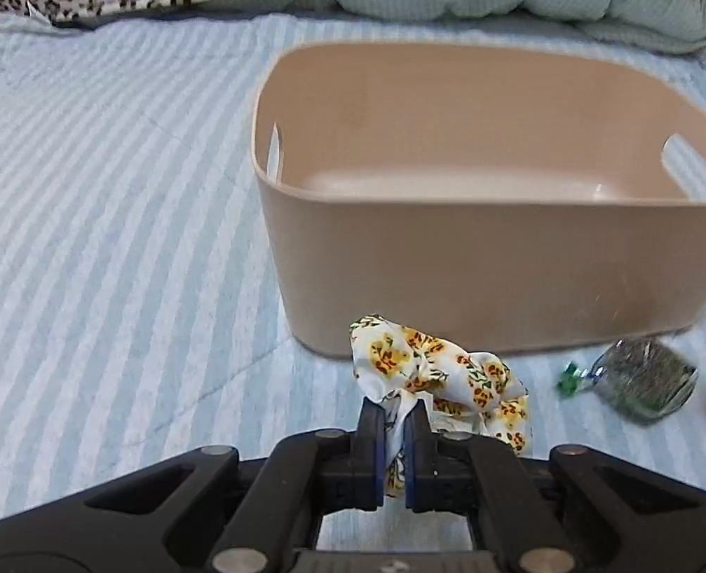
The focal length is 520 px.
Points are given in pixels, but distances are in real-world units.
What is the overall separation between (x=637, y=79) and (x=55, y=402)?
0.465 meters

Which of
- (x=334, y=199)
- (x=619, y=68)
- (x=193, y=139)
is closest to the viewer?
(x=334, y=199)

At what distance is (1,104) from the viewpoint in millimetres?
500

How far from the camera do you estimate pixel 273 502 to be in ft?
0.249

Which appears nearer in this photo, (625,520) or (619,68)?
(625,520)

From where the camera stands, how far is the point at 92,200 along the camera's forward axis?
1.228 feet

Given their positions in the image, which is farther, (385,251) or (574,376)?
(574,376)

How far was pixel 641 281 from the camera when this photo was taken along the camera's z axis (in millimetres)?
247

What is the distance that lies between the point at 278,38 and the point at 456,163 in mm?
345

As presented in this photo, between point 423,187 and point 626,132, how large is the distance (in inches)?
7.03

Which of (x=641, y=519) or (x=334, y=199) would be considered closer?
(x=641, y=519)

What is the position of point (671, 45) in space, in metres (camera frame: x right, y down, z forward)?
(0.539, -0.419, 0.706)

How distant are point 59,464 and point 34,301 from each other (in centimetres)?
12.4

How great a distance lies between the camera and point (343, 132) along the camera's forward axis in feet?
1.275

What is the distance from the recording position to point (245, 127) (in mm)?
456

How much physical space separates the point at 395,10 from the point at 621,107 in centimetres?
44.2

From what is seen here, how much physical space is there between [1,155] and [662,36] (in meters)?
0.962

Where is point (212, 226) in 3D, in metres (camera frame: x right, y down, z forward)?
(-0.100, -0.042, 0.358)

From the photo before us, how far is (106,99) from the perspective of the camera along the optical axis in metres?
0.500

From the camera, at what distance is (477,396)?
15.0 cm

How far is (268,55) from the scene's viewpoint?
0.583 m

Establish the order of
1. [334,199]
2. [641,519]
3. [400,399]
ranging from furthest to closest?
1. [334,199]
2. [400,399]
3. [641,519]

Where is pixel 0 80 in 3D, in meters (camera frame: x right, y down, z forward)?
(-0.487, -0.275, 0.553)
